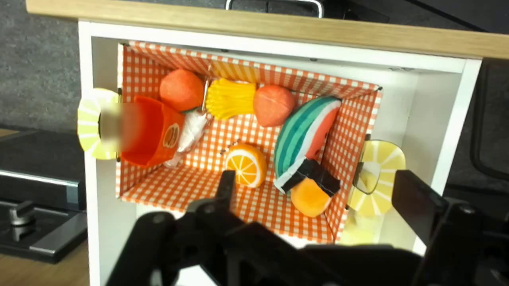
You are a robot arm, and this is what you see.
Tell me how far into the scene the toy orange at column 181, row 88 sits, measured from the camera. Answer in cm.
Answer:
35.0 cm.
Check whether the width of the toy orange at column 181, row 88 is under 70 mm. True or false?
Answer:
True.
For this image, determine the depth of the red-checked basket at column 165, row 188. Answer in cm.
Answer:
37.1 cm.
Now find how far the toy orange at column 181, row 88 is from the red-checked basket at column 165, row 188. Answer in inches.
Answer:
5.0 in.
